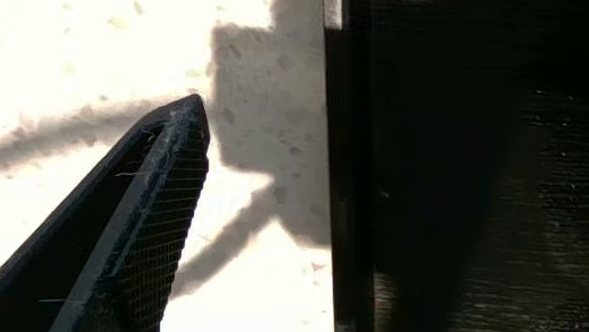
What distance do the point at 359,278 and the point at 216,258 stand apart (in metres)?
0.037

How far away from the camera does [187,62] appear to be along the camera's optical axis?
0.160m

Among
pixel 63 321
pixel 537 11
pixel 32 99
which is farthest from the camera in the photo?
pixel 32 99

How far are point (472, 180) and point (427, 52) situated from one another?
28 millimetres

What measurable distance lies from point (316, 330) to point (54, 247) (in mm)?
88

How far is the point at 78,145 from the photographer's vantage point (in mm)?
175

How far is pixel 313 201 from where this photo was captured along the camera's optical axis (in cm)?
16.4

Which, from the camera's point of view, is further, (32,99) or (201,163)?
(32,99)

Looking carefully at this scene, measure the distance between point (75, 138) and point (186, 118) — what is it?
0.194 ft

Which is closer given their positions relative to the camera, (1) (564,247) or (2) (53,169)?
(1) (564,247)

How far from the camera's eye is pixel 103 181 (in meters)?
0.111

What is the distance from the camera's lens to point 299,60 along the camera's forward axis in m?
0.153

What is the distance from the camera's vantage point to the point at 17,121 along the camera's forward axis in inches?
7.00

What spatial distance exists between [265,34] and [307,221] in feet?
0.139

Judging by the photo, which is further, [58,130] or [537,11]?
[58,130]

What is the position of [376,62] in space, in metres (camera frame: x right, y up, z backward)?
(0.016, 0.020, -0.143)

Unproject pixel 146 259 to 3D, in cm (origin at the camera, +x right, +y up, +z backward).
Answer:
(-2.0, -1.3, -10.7)

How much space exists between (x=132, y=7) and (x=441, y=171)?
72 mm

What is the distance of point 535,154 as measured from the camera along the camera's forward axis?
0.460 feet

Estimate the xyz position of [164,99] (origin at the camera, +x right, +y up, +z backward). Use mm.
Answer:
(-27, 14, -165)

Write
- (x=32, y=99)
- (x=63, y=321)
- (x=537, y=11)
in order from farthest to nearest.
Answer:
(x=32, y=99)
(x=537, y=11)
(x=63, y=321)

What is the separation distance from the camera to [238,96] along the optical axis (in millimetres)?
160

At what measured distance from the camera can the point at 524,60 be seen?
135 millimetres
